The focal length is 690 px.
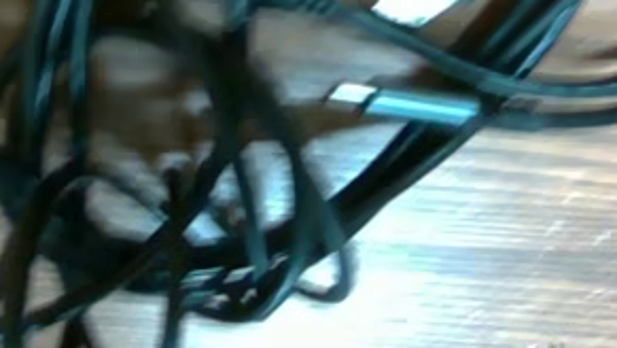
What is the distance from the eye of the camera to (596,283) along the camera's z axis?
19.7cm

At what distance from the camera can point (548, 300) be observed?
20.0cm

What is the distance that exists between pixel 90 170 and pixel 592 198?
0.124 metres

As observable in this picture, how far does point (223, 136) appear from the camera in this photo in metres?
0.155

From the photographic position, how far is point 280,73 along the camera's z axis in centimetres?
15.7

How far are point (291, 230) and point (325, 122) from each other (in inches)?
1.06

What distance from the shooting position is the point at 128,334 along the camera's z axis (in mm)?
203

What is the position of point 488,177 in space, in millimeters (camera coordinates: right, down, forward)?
(43, 1, 176)

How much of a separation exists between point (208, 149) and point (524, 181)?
0.254 feet

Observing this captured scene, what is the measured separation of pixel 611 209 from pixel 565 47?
0.048 metres

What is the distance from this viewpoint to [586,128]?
0.556 feet

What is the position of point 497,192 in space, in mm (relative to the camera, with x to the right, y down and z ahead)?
(46, 4, 179)

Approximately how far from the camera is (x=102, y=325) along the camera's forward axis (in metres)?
0.200

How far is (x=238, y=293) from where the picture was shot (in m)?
0.177

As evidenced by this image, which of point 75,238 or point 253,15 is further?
point 75,238

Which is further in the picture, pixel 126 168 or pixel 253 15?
pixel 126 168

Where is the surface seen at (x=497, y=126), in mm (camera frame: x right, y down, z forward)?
(43, -11, 167)

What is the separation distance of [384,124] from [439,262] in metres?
0.046

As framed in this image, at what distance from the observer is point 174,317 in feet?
0.588

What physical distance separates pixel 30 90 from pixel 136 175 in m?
0.036
